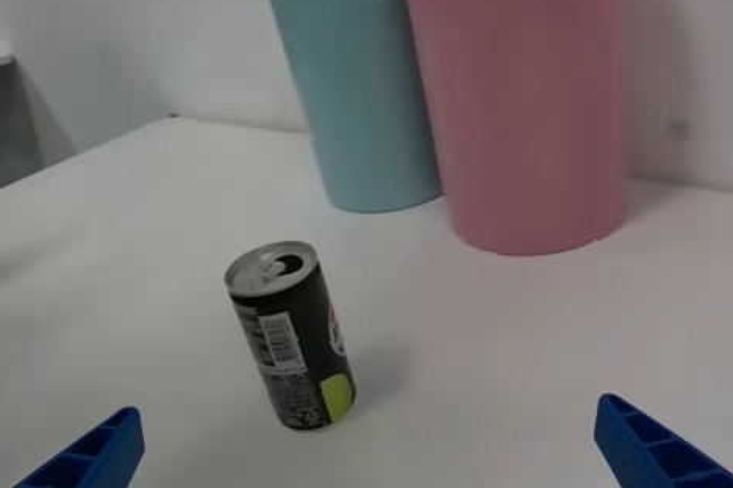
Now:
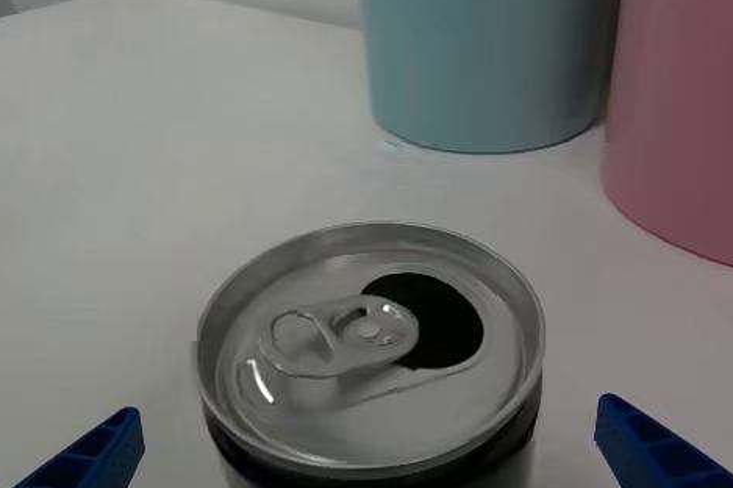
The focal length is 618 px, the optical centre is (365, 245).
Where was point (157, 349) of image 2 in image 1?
[210, 327]
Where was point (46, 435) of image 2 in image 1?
[163, 366]
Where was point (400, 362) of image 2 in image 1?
[279, 273]
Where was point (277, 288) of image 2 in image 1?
[247, 262]
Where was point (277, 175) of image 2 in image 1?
[268, 238]
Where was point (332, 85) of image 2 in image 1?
[301, 178]
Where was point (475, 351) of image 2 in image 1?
[298, 268]
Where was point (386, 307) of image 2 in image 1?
[277, 263]
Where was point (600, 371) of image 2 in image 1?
[418, 307]
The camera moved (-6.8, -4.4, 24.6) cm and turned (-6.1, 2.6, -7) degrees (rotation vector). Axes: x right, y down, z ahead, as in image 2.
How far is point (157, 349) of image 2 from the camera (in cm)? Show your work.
Match in image 1: (210, 327)
Lens distortion: small
Corrected for the turn = (210, 327) rotated by (6.1, -2.6, 7) degrees = (176, 240)
Shift in y = 240 - 349 = -109 px
Pixels from centre = 240 - 245 = -5 px
Depth = (focal length × move down - pixels from centre × move ahead) / shift = (618 × (-4.4) - (-5) × 24.6) / (-109) = (-2719.2 - (-123)) / (-109) = -2596.2 / (-109) = 23.8 cm
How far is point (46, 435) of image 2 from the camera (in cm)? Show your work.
Match in image 1: (163, 366)
Lens distortion: small
Corrected for the turn = (163, 366) rotated by (6.1, -2.6, 7) degrees = (125, 273)
Shift in y = 273 - 435 = -162 px
Pixels from centre = 273 - 245 = 28 px
Depth = (focal length × move down - pixels from centre × move ahead) / shift = (618 × (-4.4) - 28 × 24.6) / (-162) = (-2719.2 - 688.8) / (-162) = -3408 / (-162) = 21.0 cm
